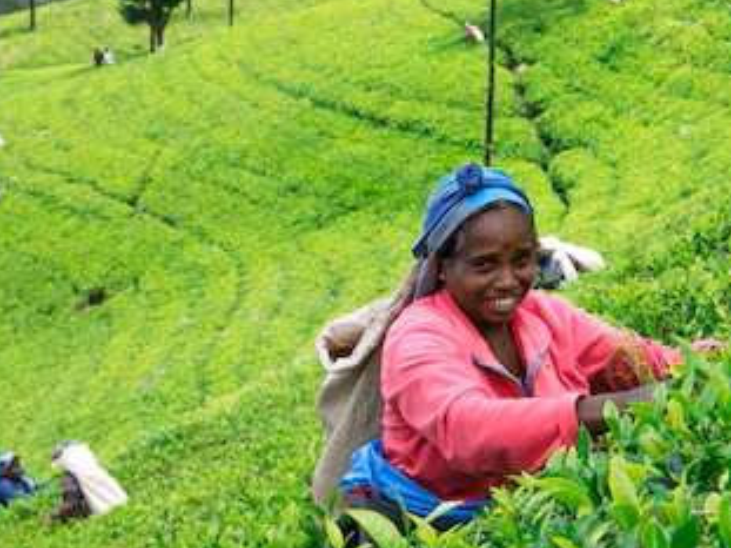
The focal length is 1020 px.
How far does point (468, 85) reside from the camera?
3408 centimetres

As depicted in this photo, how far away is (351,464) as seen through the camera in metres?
4.08

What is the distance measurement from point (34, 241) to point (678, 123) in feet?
69.2

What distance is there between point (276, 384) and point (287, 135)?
66.0 ft

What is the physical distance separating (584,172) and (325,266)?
751cm

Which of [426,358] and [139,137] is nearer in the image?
[426,358]

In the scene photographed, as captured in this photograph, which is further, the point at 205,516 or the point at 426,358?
the point at 205,516

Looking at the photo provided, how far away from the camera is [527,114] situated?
31.9 meters

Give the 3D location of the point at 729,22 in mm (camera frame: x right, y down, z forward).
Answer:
(11429, -7918, 31249)

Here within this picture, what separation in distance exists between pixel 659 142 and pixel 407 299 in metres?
24.8

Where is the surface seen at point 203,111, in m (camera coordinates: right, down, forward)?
(-6.06, -6.13, 40.01)

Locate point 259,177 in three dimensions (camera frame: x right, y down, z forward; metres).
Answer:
(-3.41, -3.15, 34.33)

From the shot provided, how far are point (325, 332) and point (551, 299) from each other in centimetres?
97

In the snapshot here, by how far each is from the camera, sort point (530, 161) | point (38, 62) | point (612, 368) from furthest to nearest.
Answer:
point (38, 62) → point (530, 161) → point (612, 368)

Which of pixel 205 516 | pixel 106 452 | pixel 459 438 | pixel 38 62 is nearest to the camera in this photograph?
pixel 459 438

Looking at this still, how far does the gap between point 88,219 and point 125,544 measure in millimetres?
27567

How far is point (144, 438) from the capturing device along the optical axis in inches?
644

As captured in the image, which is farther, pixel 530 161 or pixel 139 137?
pixel 139 137

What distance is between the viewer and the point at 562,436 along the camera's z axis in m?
3.23

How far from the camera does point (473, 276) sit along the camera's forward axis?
388cm

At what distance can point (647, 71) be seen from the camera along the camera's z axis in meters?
31.1

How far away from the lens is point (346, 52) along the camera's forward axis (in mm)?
40194

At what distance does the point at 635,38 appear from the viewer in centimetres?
3284
